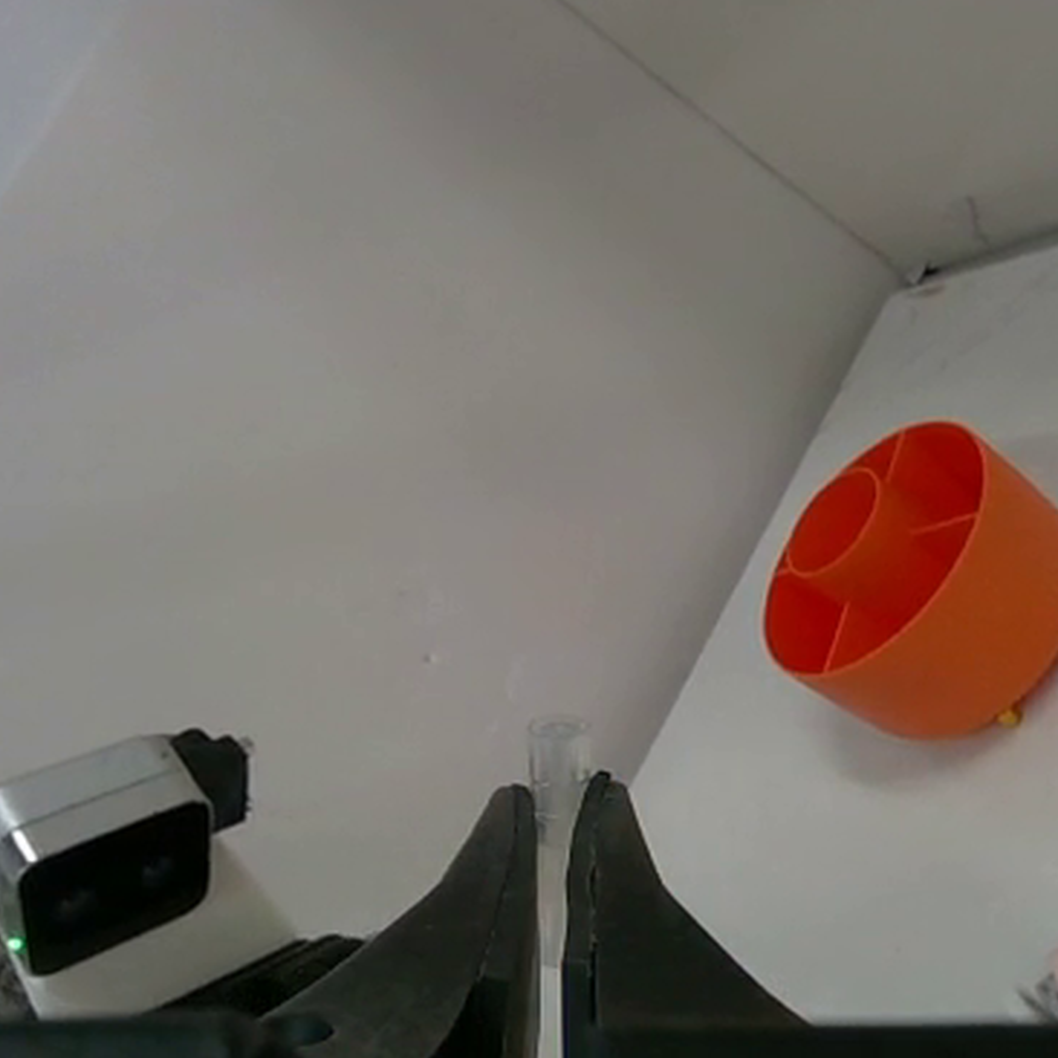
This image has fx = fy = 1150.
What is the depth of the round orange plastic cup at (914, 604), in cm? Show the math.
Physical span ≈ 13.5 cm
Edge pixels: (840, 704), (1014, 473)
Span in pixels = √((1014 - 840)² + (704 - 473)²) = 289 px
Distance from the camera = focal length · physical span / span in pixels = 1150 · 13.5 / 289 = 53.7 cm
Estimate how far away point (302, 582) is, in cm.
78.3
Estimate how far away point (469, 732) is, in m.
0.834
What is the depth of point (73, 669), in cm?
73.5
